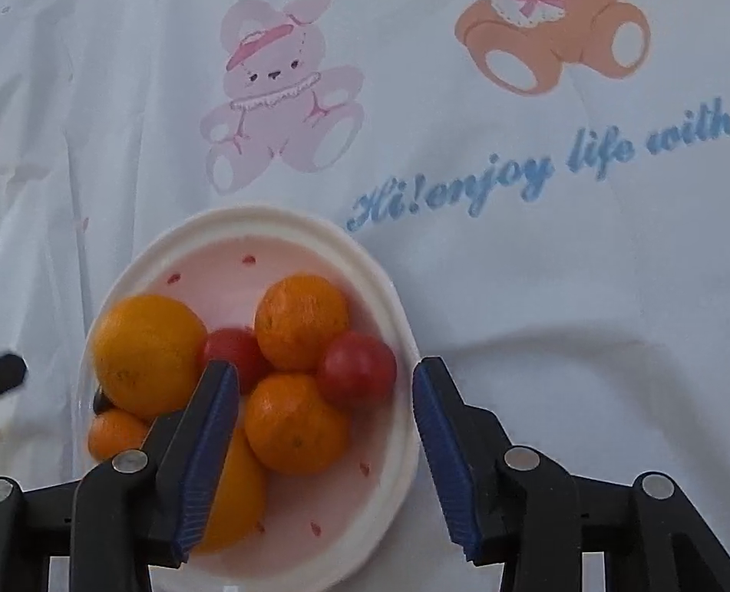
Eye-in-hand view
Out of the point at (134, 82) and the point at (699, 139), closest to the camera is the point at (699, 139).
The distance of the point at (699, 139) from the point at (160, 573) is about 31.8cm.
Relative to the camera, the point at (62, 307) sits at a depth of 27.5cm.
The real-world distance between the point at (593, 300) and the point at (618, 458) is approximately 6.1cm.
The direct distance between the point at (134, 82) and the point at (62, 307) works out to 18.2cm.
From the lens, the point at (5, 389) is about 16.9cm away.
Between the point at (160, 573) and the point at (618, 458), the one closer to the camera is the point at (618, 458).
